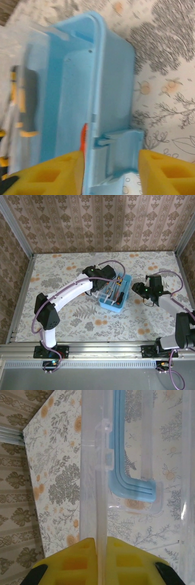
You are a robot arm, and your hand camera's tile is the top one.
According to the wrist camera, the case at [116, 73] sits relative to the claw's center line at 2.8cm up.
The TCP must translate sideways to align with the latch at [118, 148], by 0.8cm to the right.
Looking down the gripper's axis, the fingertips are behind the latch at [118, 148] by 4.7cm.
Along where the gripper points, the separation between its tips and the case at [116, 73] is 7.8cm.
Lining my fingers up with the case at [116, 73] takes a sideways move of 0.6cm to the right.
